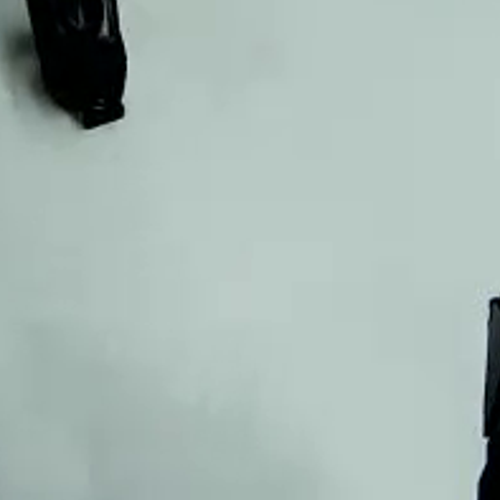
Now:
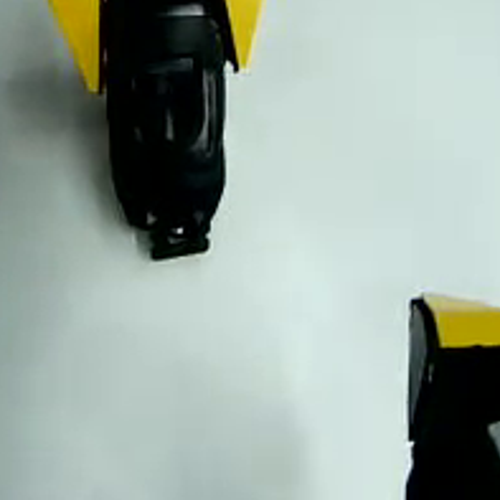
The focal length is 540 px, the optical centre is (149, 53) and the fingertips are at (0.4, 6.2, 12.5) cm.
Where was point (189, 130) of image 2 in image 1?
[95, 21]
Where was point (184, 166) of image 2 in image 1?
[96, 49]
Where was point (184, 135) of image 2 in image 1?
[92, 25]
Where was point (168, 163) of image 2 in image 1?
[85, 49]
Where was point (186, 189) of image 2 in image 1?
[100, 67]
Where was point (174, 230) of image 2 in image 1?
[97, 101]
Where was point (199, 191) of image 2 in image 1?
[114, 74]
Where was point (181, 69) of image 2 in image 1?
out of view
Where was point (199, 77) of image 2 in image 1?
out of view
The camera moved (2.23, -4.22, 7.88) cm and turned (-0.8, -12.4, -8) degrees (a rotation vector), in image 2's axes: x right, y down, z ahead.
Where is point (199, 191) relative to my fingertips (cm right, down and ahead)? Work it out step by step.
Same point in image 1: (114, 74)
Lens distortion: small
Without the rotation = (114, 74) rotated by (0.8, 12.4, 8) degrees = (229, 70)
Disparity in y = 70 − 191 = -121 px
Pixels from centre = 70 − 53 = 17 px
Depth = (focal length × move down − pixels from centre × move ahead) / disparity = (540 × (-4.22) − 17 × 7.88) / (-121) = (-2278.8 − 133.96) / (-121) = -2412.76 / (-121) = 19.9 cm
Right of the camera = (x − centre x) × depth / focal length = (199 − 149) × 19.9 / 540 = 1.8 cm
Down from the camera = (y − centre y) × depth / focal length = (191 − 53) × 19.9 / 540 = 5.1 cm
Offset = (right, down, depth) − fingertips = (1.8, 5.1, 19.9) − (0.4, 6.2, 12.5) = (1.4, -1.1, 7.4) cm
Between the fingers? no
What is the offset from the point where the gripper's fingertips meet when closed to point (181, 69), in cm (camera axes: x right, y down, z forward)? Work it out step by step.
Same point in image 1: out of view, so can't triangulate
Depth by eye ≈ 18.4 cm
Right of the camera = (x − centre x) × depth / focal length = (181 − 149) × 18.4 / 540 = 1.1 cm
Down from the camera = (y − centre y) × depth / focal length = (69 − 53) × 18.4 / 540 = 0.5 cm
Offset = (right, down, depth) − fingertips = (1.1, 0.5, 18.4) − (0.4, 6.2, 12.5) = (0.7, -5.7, 5.9) cm
Between the fingers? no
